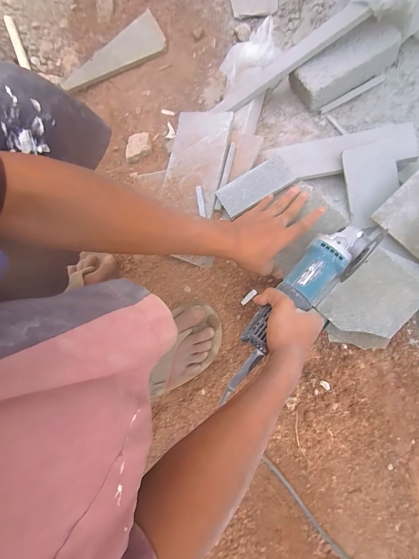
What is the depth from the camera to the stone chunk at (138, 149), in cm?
66.7
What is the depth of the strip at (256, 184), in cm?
54.7
